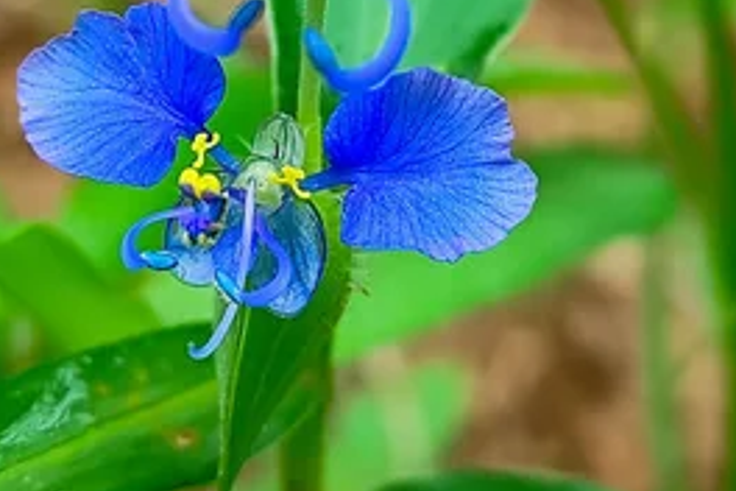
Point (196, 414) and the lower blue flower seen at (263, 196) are 20 millimetres apart.
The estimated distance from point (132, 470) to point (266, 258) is 18 millimetres.
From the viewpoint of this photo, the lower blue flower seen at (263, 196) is 129 millimetres away.
